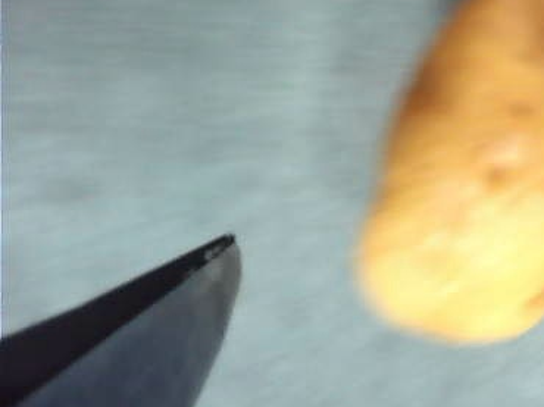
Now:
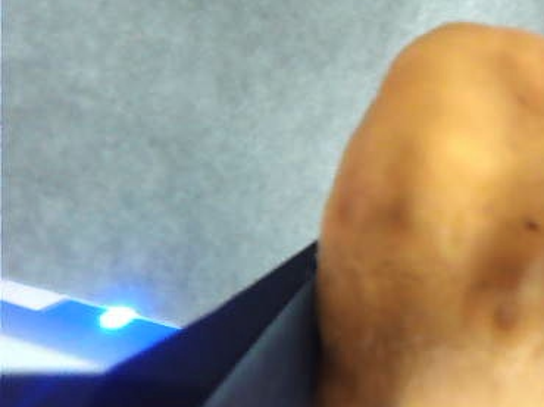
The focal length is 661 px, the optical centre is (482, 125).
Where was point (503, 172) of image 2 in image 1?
moved
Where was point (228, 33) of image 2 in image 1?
[287, 253]
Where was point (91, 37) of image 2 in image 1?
hidden
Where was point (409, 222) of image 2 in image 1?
moved
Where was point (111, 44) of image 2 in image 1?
hidden
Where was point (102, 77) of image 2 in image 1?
hidden
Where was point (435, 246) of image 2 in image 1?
moved
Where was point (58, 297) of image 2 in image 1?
out of view
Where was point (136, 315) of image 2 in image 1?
out of view
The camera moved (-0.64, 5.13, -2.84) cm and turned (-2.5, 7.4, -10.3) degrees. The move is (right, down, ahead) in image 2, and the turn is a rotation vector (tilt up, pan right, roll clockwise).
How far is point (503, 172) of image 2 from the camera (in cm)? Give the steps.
Match in image 1: it moved, so can't triangulate
Depth ~ 9.0 cm
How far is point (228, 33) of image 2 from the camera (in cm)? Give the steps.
Match in image 1: (287, 253)
Lens distortion: small
With the camera's turn undone = (287, 253) rotated by (2.5, -7.4, 10.3) degrees = (174, 183)
Parallax in y = 183 - 33 = 150 px
Pixels from centre = 183 - 125 = 58 px
Depth = (focal length * move down - pixels from centre * move ahead) / parallax = (661 * 5.13 - 58 * (-2.84)) / 150 = (3390.93 - (-164.72)) / 150 = 3555.65 / 150 = 23.7 cm
